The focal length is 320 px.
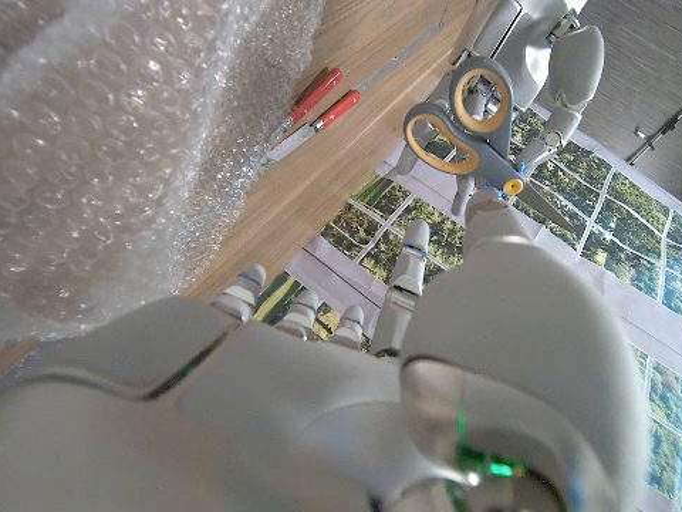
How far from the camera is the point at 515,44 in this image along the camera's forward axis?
0.26 m

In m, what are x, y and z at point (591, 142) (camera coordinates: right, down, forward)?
(0.792, -0.332, 0.897)

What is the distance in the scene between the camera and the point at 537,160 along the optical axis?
23.9 cm

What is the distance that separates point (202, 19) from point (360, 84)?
384 mm

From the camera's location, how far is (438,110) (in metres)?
0.22

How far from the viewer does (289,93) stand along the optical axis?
0.35m

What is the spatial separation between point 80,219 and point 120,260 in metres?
0.03

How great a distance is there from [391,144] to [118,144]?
0.71 m

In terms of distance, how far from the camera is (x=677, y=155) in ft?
4.72

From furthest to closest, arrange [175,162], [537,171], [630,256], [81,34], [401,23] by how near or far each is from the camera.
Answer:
[537,171] > [630,256] > [401,23] > [175,162] > [81,34]

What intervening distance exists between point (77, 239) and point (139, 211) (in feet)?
0.09

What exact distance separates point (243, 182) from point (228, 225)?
0.155 feet

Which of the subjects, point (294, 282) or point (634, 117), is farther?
point (634, 117)

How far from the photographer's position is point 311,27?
0.33m

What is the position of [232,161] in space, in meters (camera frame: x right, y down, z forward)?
(-0.106, -0.087, 0.342)

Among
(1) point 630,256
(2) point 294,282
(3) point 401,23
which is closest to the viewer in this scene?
(3) point 401,23

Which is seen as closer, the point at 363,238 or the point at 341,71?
the point at 341,71

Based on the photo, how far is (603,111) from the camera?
1549 mm

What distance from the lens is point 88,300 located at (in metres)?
0.19

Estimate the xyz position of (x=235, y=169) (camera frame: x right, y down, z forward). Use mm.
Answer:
(-105, -81, 348)

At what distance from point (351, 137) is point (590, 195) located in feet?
2.32

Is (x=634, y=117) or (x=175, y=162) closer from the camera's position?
(x=175, y=162)

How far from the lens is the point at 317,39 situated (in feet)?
1.16
